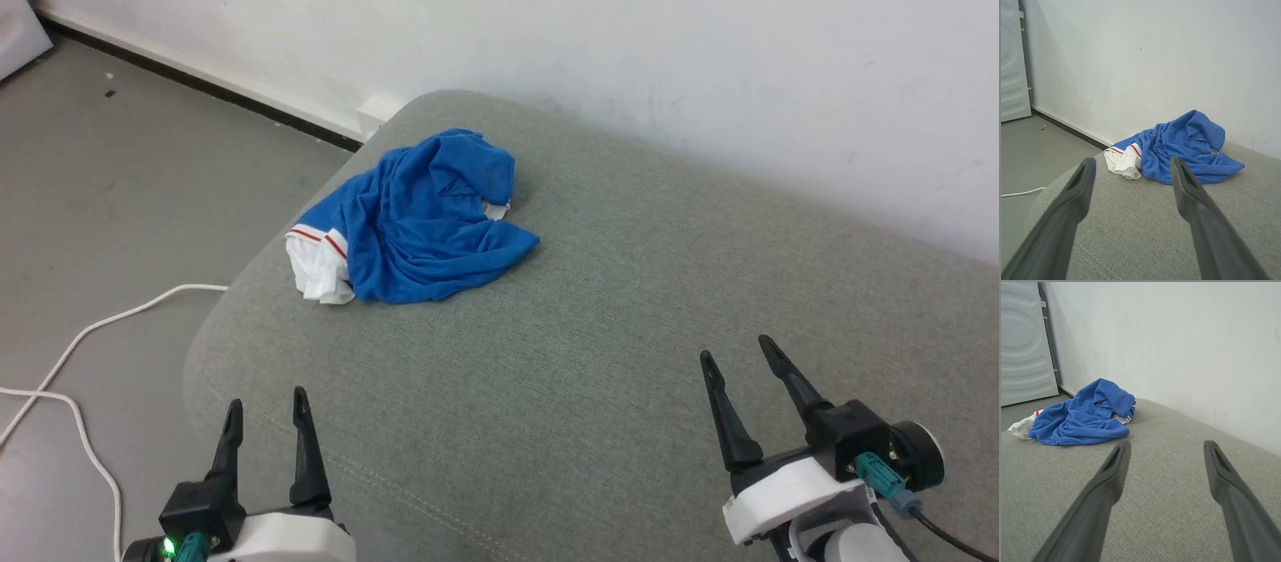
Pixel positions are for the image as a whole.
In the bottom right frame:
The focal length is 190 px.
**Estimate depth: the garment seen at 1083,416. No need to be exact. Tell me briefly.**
The garment seen at 1083,416 is at a depth of 42 cm.

